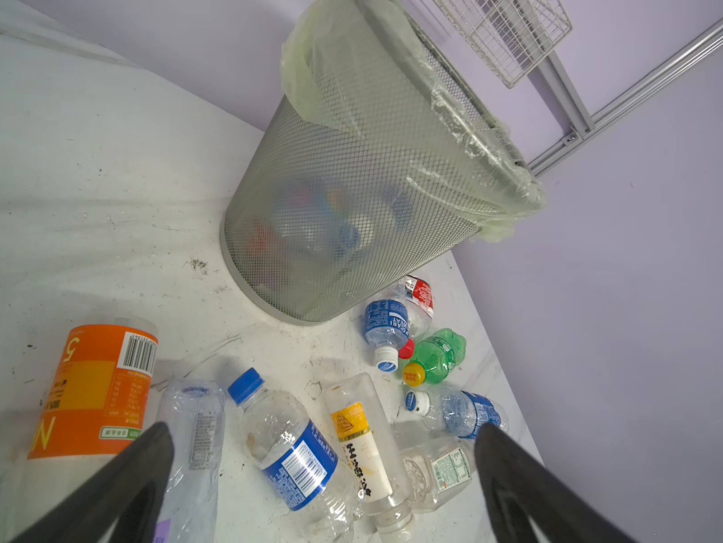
Point [383, 23] — depth? Use meters. Round it. Return JSON. -> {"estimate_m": 0.18}
How far into the scene is point [646, 457], counting from the camera? Use meters. Round it. Return JSON. -> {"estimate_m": 0.63}
At what distance from the camera does point [675, 456] appear? Use meters. Round it. Return JSON. -> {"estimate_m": 0.61}
